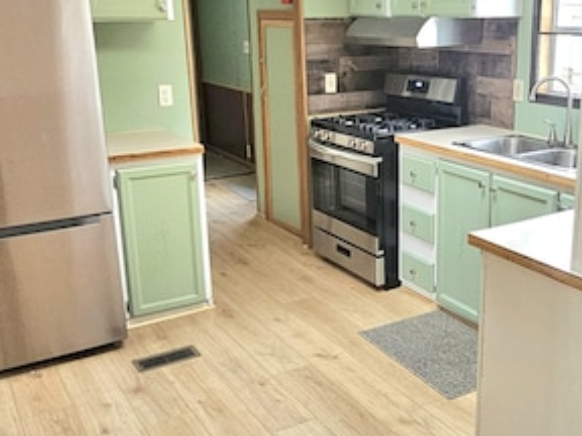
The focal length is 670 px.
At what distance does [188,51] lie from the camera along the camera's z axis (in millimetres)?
4083

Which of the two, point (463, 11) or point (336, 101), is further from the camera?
point (336, 101)

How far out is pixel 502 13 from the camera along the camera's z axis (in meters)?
3.50

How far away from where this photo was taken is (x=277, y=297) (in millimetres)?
3959

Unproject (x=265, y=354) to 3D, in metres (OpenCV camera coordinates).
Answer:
(-0.11, 0.65, 3.31)

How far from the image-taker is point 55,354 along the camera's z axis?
3.31 m

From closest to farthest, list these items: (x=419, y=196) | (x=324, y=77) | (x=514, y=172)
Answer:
(x=514, y=172) < (x=419, y=196) < (x=324, y=77)

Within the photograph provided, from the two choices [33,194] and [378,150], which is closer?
[33,194]

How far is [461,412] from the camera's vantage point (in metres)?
2.70

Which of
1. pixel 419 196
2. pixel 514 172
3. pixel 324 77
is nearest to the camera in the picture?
pixel 514 172

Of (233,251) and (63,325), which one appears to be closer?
(63,325)

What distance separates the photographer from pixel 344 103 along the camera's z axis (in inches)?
184

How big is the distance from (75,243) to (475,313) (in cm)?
194

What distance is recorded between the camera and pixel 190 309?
12.5 ft

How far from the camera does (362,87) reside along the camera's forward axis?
4725mm

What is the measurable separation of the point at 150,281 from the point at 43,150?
0.92 metres

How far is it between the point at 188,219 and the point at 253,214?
1972 millimetres

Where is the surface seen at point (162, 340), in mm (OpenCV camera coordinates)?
(-624, 612, 3539)

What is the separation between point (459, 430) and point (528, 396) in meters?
0.72

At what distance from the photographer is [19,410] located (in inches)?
118

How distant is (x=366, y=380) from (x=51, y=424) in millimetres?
1287

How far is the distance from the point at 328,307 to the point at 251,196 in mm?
2505

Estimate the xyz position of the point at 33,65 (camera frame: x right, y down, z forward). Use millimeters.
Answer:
(-1035, -629, 2944)
